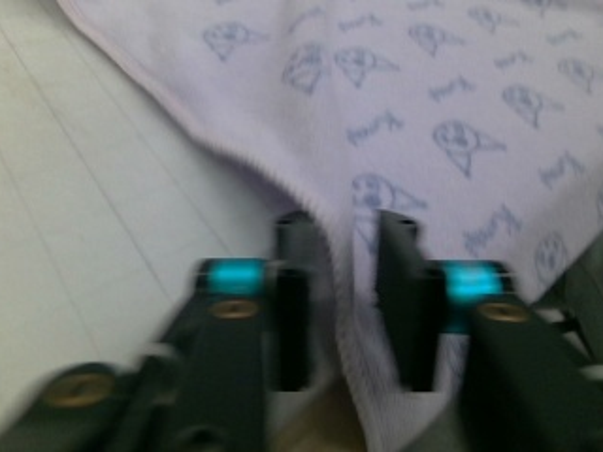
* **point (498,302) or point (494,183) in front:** point (498,302)
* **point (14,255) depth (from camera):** 10.8cm
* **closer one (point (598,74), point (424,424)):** point (424,424)
